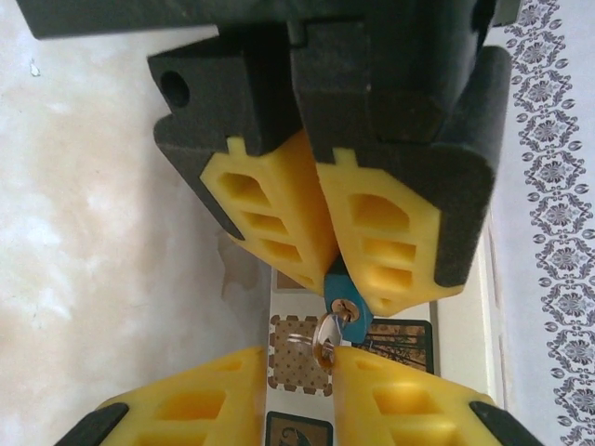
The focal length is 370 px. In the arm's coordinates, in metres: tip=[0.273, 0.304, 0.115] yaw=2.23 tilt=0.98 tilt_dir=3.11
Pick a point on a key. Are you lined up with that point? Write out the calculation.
Key: at (325, 336)
Spot straight below the gripper: (141, 343)
Error right in the image ≈ 0.009 m
Error up in the image ≈ 0.007 m
Image right, in the arm's axes = (cos(yaw), sin(yaw)) = (cos(2.23), sin(2.23)) = (-0.612, 0.790)
Image up, in the arm's axes = (-sin(yaw), cos(yaw)) = (-0.790, -0.612)
Move = error right × image right + error up × image up = 0.009 × (-0.612, 0.790) + 0.007 × (-0.790, -0.612) = (-0.011, 0.003) m
New position = tip + move = (0.273, 0.304) + (-0.011, 0.003) = (0.262, 0.307) m
Length of the move = √((-0.011)² + 0.003²) = 0.011 m
Lined up (within 0.02 m)? 0.011 < 0.02, so yes
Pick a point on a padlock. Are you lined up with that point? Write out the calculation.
Padlock: at (357, 307)
Spot straight below the gripper: (141, 343)
Error right in the image ≈ 0.010 m
Error up in the image ≈ 0.015 m
Image right, in the arm's axes = (cos(yaw), sin(yaw)) = (cos(2.23), sin(2.23)) = (-0.612, 0.790)
Image up, in the arm's axes = (-sin(yaw), cos(yaw)) = (-0.790, -0.612)
Move = error right × image right + error up × image up = 0.010 × (-0.612, 0.790) + 0.015 × (-0.790, -0.612) = (-0.018, -0.001) m
New position = tip + move = (0.273, 0.304) + (-0.018, -0.001) = (0.255, 0.303) m
Length of the move = √((-0.018)² + (-0.001)²) = 0.018 m
Lined up (within 0.02 m)? 0.018 < 0.02, so yes
